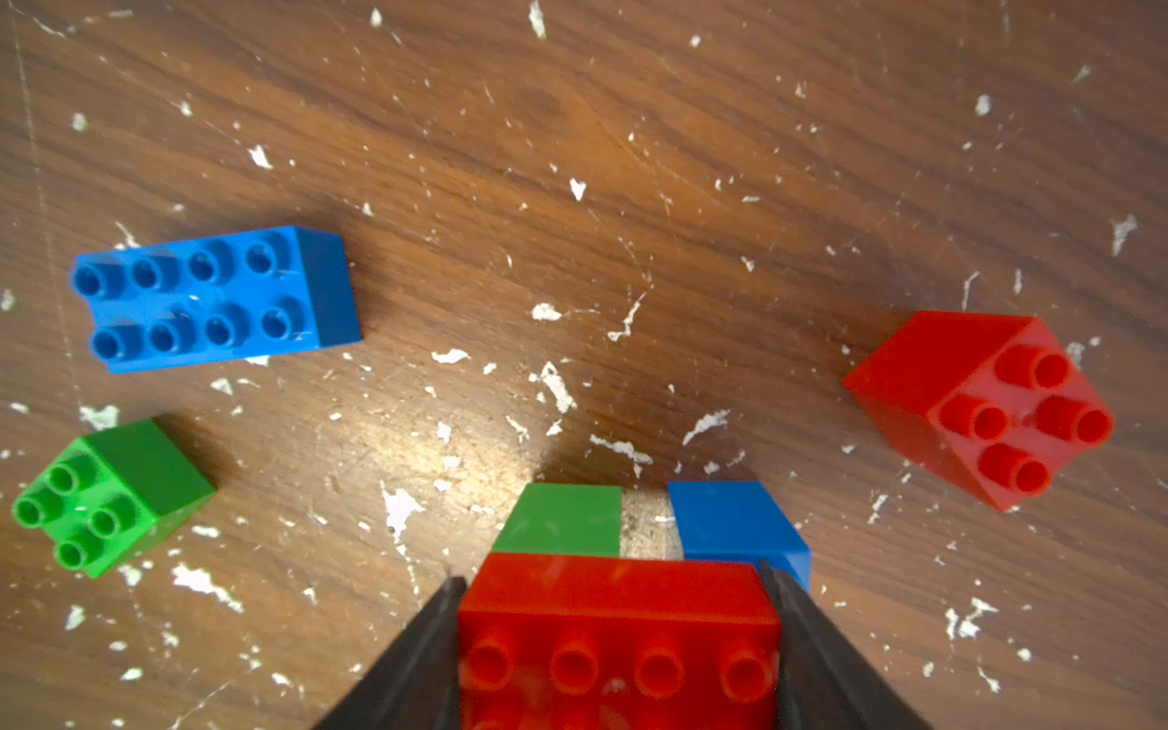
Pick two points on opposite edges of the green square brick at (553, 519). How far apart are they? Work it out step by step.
Actual size ≈ 3.1 cm
Edge pixels: (508, 517), (620, 522)
Size in the image = √((620 − 508)² + (522 − 517)²) = 112 px
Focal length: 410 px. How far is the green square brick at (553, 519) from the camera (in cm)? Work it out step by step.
Distance from the camera = focal length × actual size ÷ size in the image = 410 × 3.1 ÷ 112 = 11.3 cm
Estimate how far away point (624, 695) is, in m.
0.075
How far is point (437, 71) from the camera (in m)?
0.120
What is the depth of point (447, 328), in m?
0.132
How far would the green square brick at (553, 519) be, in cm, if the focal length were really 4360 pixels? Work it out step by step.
Distance from the camera = focal length × actual size ÷ size in the image = 4360 × 3.1 ÷ 112 = 120.7 cm
